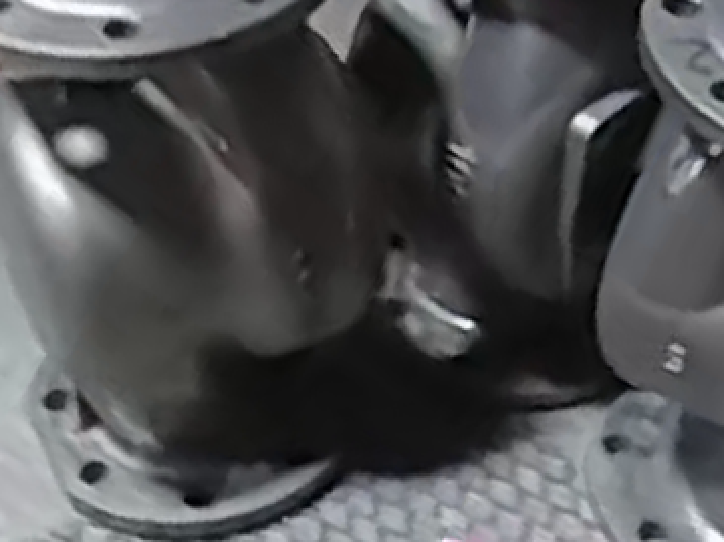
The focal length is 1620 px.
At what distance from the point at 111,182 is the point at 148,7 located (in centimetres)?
11.7

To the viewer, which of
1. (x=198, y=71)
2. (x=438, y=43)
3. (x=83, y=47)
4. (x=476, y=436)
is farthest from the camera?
(x=476, y=436)

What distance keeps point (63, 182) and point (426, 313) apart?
0.35 metres

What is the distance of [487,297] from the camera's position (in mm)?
1129

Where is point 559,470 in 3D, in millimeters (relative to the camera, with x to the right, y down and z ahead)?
(130, 131, 1060)

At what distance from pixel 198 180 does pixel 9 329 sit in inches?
13.00

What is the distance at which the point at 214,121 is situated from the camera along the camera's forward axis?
0.86m

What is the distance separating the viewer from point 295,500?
41.34 inches

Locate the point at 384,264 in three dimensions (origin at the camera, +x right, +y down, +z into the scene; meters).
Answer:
(0.016, -0.004, 1.142)

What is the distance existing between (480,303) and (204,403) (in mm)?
211

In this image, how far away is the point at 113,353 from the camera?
90.9cm

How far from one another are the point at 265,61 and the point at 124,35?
100 millimetres

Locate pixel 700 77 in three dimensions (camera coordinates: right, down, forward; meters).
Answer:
(0.162, -0.092, 0.760)

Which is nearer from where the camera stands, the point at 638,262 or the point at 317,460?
the point at 638,262

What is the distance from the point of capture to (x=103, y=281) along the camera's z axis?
2.895 feet

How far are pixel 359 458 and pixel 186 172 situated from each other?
280 millimetres

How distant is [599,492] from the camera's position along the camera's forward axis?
1.04m

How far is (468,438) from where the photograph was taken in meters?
1.08

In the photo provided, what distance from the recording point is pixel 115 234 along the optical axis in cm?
87.3

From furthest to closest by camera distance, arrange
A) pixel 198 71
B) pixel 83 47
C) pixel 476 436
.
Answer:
pixel 476 436 > pixel 198 71 > pixel 83 47

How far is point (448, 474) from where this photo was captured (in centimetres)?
107.0

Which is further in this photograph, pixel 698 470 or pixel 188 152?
pixel 698 470

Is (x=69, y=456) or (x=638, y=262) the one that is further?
(x=69, y=456)
